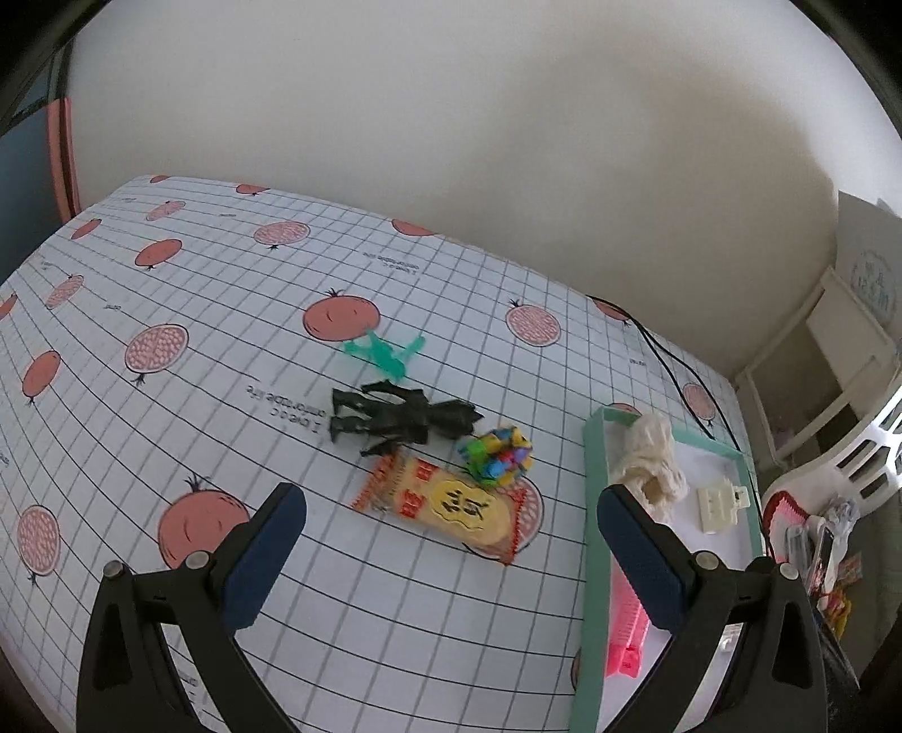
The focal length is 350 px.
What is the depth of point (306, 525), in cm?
18.9
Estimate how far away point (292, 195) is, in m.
0.422
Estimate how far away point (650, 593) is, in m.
0.067
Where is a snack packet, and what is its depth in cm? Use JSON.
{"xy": [405, 484], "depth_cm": 19.9}
